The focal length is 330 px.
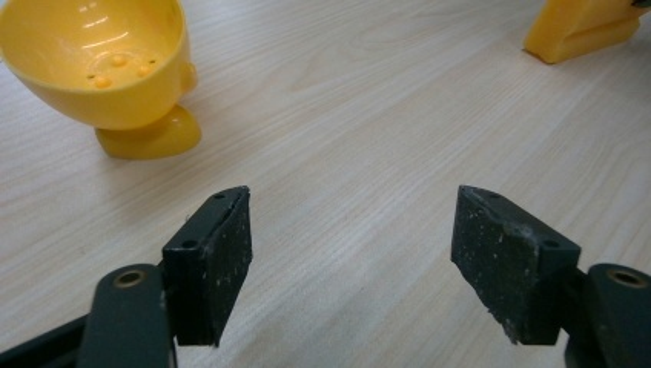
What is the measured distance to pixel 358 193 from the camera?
16.5cm

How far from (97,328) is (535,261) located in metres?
0.08

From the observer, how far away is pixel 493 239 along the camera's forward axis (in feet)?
0.26

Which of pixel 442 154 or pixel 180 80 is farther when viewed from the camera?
pixel 442 154

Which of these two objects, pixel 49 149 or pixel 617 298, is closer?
pixel 617 298

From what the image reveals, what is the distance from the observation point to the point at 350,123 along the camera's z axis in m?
0.20

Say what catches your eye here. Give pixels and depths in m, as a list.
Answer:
- yellow bowl (99, 65): 0.180 m
- distant orange block (576, 29): 0.251 m

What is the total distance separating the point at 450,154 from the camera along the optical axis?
0.19m

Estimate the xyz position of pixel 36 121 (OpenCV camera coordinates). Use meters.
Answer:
(-0.164, -0.035, 0.187)

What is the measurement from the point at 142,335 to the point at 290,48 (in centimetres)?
24.3

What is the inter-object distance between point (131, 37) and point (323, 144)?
126 mm

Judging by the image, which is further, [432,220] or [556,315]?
[432,220]

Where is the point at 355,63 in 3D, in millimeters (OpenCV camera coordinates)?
(22, -90, 248)

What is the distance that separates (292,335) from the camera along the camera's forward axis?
121 millimetres

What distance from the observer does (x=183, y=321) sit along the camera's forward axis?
0.222 ft

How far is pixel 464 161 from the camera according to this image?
18.5cm

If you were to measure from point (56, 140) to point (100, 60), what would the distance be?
0.163 feet

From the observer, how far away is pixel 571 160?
0.19 meters
